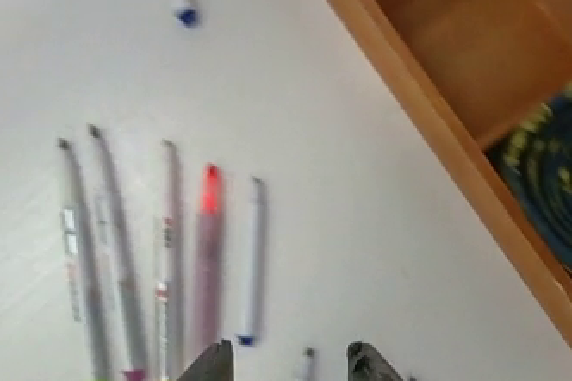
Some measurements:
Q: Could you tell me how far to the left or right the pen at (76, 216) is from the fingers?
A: left: 11 centimetres
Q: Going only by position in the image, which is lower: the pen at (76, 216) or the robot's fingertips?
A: the robot's fingertips
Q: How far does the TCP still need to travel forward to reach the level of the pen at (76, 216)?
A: 16 centimetres
